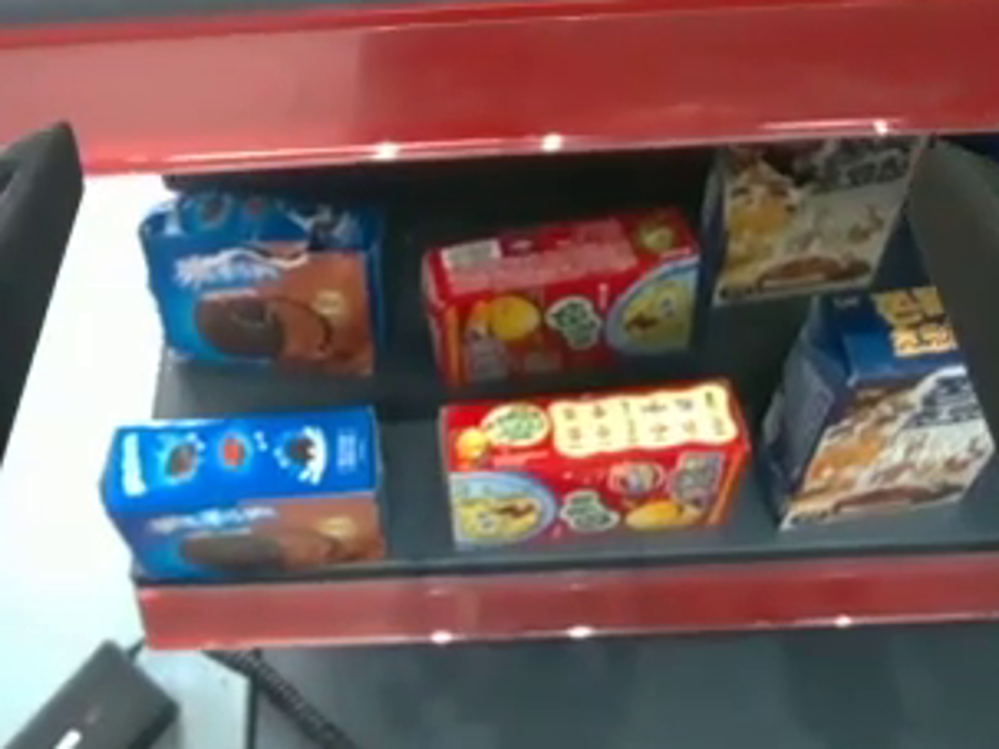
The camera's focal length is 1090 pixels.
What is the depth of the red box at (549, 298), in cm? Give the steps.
Real span ≈ 15.1 cm
Endpoints: (431, 319), (697, 274)
Span in pixels = √((697 - 431)² + (319 - 274)²) = 270 px
Distance from the camera = focal length × real span / span in pixels = 1090 × 15.1 / 270 = 61.0 cm
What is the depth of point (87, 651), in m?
1.148
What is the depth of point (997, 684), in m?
0.822
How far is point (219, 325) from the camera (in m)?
0.653
